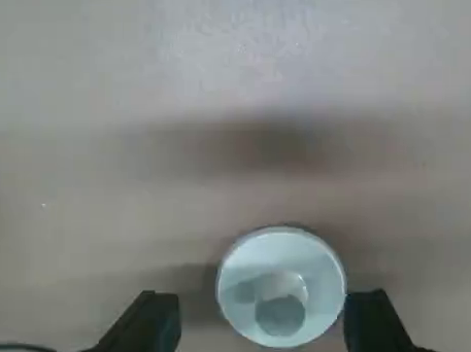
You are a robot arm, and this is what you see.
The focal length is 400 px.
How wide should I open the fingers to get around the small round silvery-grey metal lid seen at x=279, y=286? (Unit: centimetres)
6.1
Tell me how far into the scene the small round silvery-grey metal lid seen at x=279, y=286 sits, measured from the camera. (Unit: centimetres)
18.5
